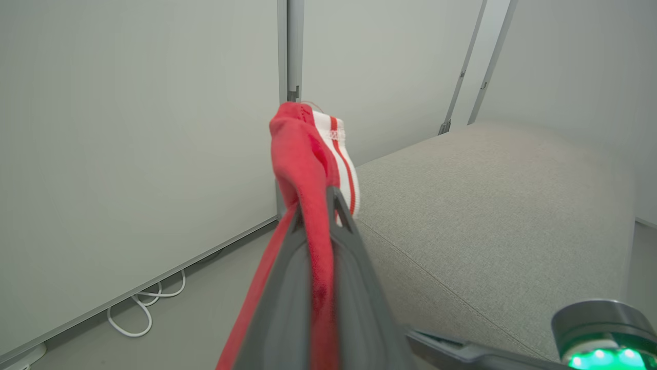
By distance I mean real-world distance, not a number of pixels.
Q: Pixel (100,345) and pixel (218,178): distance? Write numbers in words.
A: Forty-eight centimetres.
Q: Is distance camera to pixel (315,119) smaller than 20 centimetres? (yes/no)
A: Yes.
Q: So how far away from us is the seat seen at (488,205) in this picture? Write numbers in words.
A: Fifty centimetres.
